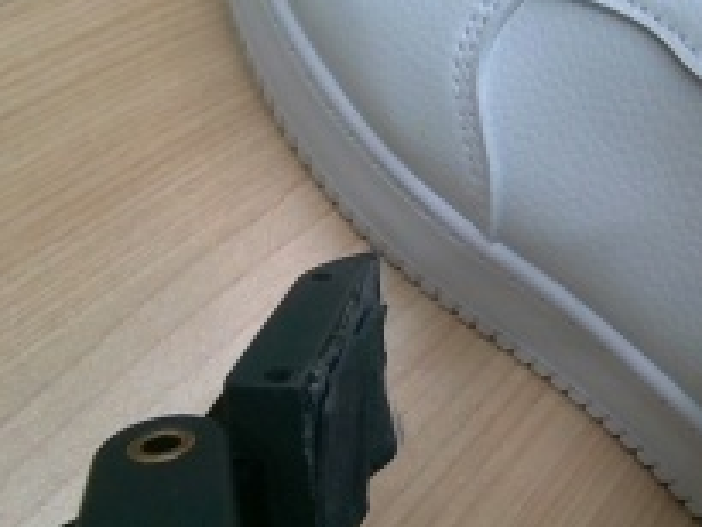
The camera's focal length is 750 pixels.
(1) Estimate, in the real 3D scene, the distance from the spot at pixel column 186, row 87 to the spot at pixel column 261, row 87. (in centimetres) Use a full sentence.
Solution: From the spot at pixel column 186, row 87 to the spot at pixel column 261, row 87 it is 1.8 cm.
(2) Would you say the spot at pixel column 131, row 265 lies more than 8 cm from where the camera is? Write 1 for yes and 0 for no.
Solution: 1
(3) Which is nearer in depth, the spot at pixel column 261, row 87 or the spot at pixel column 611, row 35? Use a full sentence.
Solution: In the depth comparison of the spot at pixel column 261, row 87 and the spot at pixel column 611, row 35, the closer one is the spot at pixel column 611, row 35.
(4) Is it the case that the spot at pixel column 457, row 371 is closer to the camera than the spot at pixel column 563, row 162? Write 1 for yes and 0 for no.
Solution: 0
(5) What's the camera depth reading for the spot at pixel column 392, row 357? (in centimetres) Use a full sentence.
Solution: The distance from the camera to the spot at pixel column 392, row 357 is 16.2 cm.
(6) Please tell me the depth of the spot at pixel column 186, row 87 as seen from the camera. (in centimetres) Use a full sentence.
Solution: The camera is separated from the spot at pixel column 186, row 87 by 18.6 cm.
